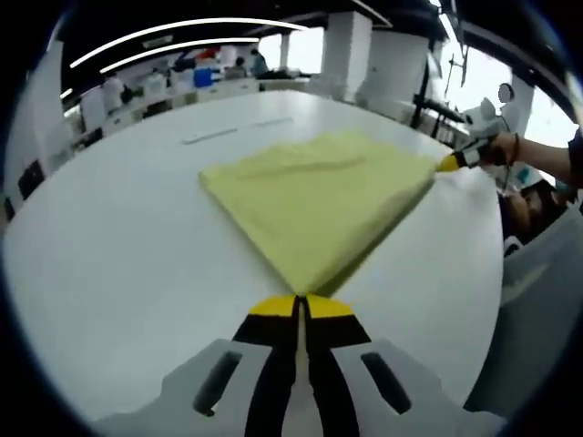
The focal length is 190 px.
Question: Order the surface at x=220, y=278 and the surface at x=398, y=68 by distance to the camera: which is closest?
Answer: The surface at x=220, y=278

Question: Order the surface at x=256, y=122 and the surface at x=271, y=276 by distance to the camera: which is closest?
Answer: The surface at x=271, y=276

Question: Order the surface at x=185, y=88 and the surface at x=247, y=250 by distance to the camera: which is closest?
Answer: The surface at x=247, y=250

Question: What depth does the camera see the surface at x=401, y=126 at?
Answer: 0.588 m

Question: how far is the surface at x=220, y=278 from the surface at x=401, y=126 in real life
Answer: 0.734 m

